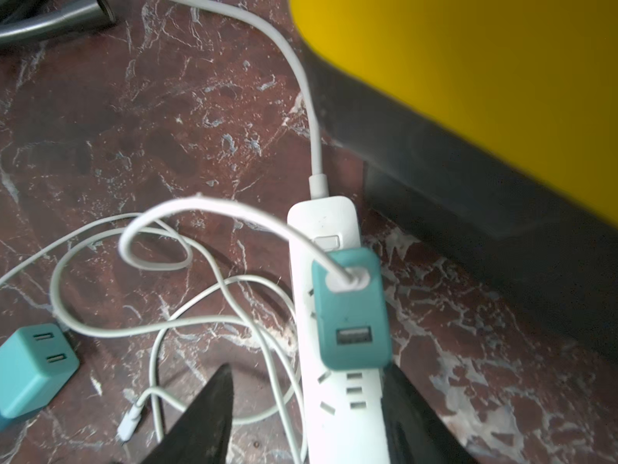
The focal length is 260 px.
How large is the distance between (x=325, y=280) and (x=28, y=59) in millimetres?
351

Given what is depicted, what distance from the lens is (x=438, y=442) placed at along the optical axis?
0.205 feet

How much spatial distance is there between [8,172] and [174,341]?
211 mm

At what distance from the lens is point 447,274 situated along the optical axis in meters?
0.16

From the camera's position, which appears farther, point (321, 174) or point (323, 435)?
point (321, 174)

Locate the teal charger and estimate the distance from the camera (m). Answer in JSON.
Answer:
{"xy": [351, 313], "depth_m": 0.094}

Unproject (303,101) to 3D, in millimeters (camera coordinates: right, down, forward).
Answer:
(-4, -89, 190)

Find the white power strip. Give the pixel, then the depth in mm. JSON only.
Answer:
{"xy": [337, 401], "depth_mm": 134}

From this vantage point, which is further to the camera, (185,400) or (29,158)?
(29,158)

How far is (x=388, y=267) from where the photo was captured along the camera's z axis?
16.4cm

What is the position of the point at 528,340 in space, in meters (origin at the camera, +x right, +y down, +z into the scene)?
(0.122, 0.056, 0.147)

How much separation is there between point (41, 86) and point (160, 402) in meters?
0.28

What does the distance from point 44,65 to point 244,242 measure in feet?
0.84

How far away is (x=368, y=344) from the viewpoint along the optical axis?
9.2cm

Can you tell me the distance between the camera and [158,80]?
21.3 centimetres

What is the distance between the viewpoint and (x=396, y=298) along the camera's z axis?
16.0cm

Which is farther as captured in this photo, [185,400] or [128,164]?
[128,164]

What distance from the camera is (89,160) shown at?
21.1 centimetres

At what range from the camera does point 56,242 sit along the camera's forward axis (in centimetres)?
18.5
